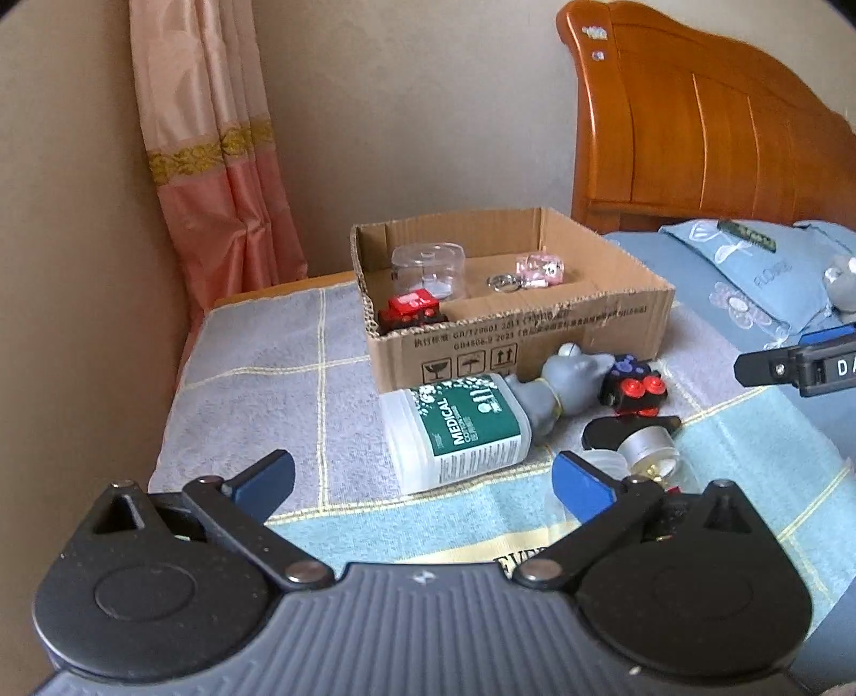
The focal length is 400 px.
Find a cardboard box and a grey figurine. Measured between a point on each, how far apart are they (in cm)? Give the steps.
Cardboard box: pixel (610, 305), depth ≈ 27.2 cm
Grey figurine: pixel (568, 385), depth ≈ 25.2 cm
Gap across the image ≈ 7.1 cm
Depth gap = 27.2 − 25.2 = 2.0 cm
Distance = √(gap across the image² + depth gap²) = √(7.1² + 2.0²) = 7.4 cm
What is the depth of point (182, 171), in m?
0.516
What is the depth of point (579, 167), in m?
0.830
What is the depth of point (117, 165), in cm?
43.9
